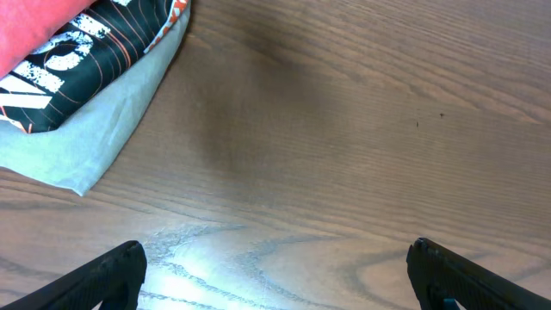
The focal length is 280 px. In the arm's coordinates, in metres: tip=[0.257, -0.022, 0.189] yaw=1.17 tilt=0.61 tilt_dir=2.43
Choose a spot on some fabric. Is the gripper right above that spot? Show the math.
Fabric: at (65, 156)
Where the gripper would land: (235, 210)
Offset right in the picture ≈ -0.149 m
Offset up in the picture ≈ 0.049 m
Picture right, in the arm's axes = (cos(yaw), sin(yaw)) = (cos(1.17), sin(1.17)) = (0.390, 0.921)
Picture up, in the arm's axes = (-sin(yaw), cos(yaw)) = (-0.921, 0.390)
Move = offset right · picture right + offset up · picture up = -0.149 · (0.390, 0.921) + 0.049 · (-0.921, 0.390) = (-0.103, -0.118) m
New position = tip + move = (0.257, -0.022) + (-0.103, -0.118) = (0.154, -0.140) m
Length of the move = √((-0.103)² + (-0.118)²) = 0.157 m
Lined up (within 0.02 m)? 0.157 ≥ 0.02, so no
